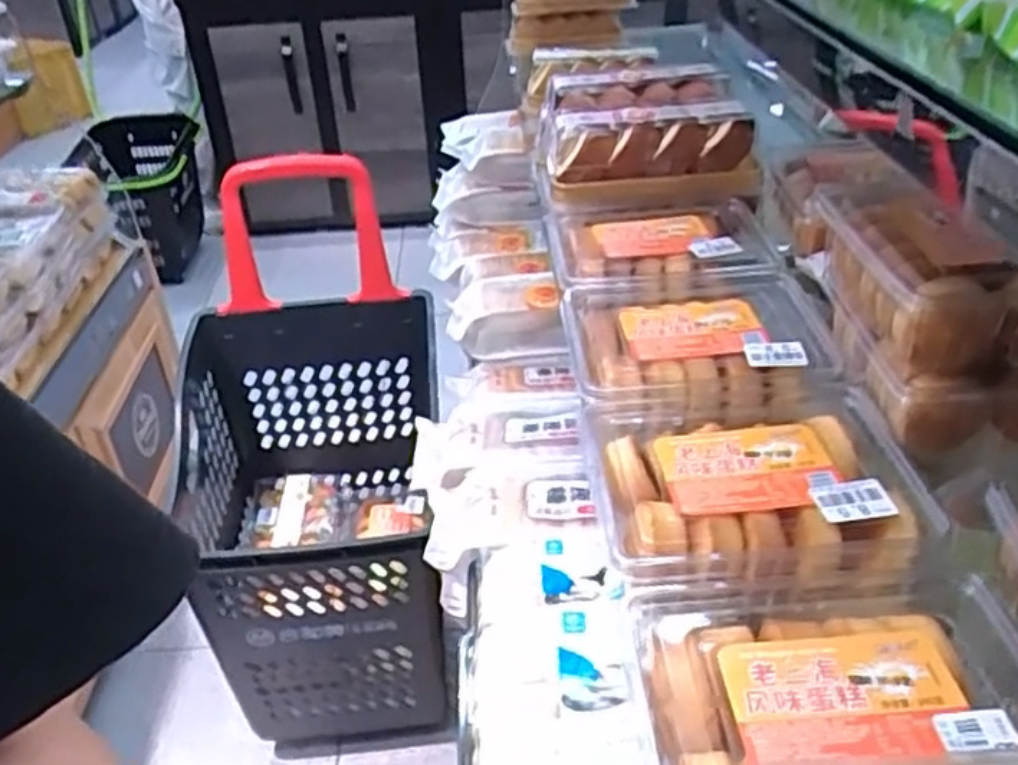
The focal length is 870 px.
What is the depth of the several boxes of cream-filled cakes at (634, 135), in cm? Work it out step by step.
Edges: (537, 139), (754, 132)
Physical size ≈ 22.6 cm
Size in the image = √((754 - 537)² + (139 - 132)²) = 217 px
Distance = focal length · physical size / size in the image = 870 · 22.6 / 217 = 90.6 cm
